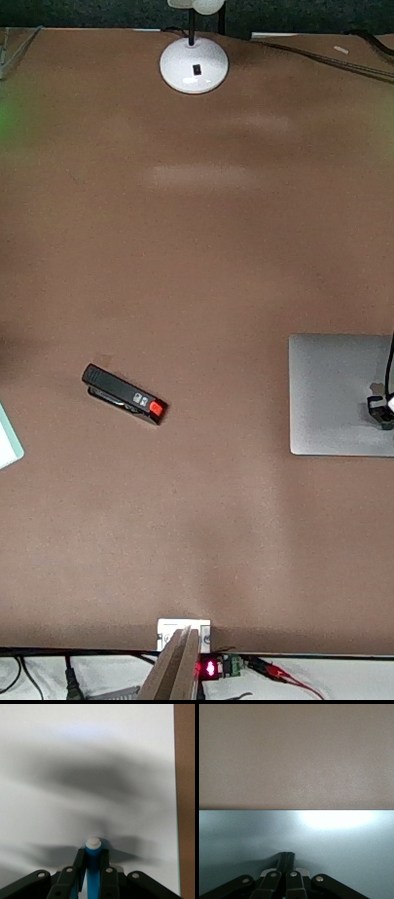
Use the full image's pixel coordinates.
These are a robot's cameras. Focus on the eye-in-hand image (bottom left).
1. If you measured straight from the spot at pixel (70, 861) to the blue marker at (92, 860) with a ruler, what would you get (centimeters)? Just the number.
3.2
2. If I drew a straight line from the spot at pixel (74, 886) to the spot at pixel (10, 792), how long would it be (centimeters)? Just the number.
10.6
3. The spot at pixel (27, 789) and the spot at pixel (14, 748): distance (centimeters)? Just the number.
3.7
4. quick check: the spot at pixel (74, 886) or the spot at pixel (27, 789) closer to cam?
spot at pixel (74, 886)
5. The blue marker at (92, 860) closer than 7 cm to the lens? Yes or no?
no
